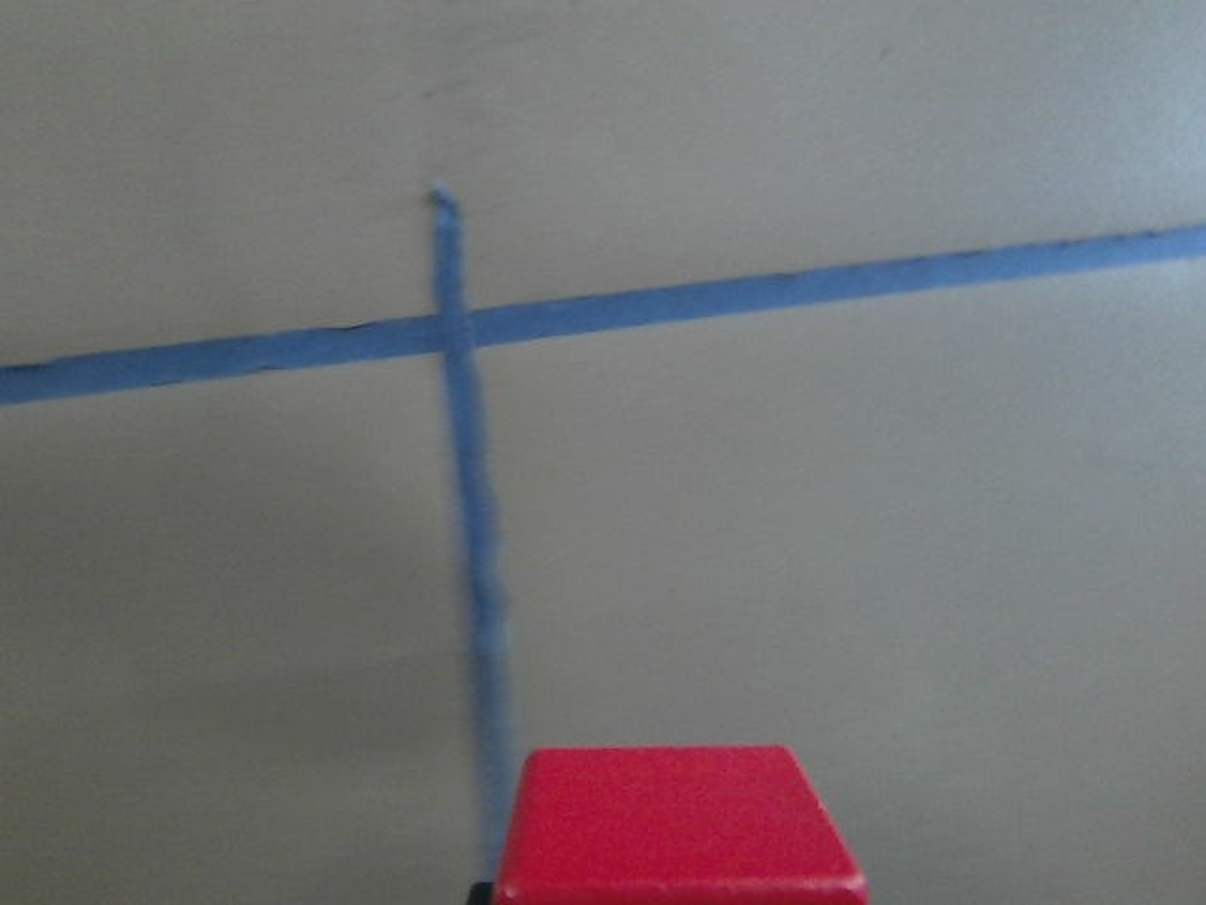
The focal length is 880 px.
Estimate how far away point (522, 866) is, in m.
0.12
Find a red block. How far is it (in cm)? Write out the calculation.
Location: (613, 824)
Endpoints: (511, 825), (833, 825)
Apparent size = 833 − 511 = 322 px
Actual size ≈ 4.8 cm
Depth = focal length × actual size / apparent size = 880 × 4.8 / 322 = 13.1 cm
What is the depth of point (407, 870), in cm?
22.8
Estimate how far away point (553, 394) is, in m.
0.24
